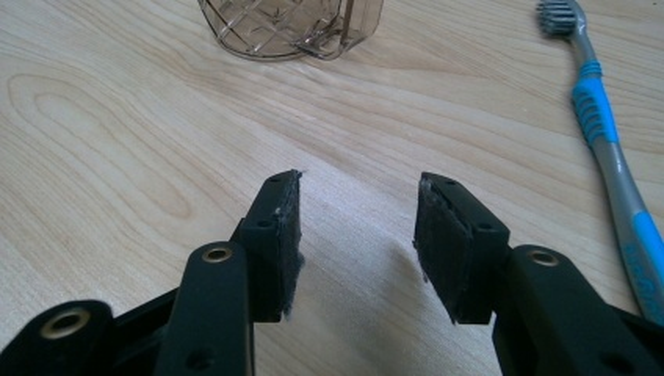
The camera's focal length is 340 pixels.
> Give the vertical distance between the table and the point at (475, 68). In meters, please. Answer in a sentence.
It's 0.000 m up.
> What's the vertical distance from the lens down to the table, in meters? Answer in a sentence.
It's 0.111 m up.
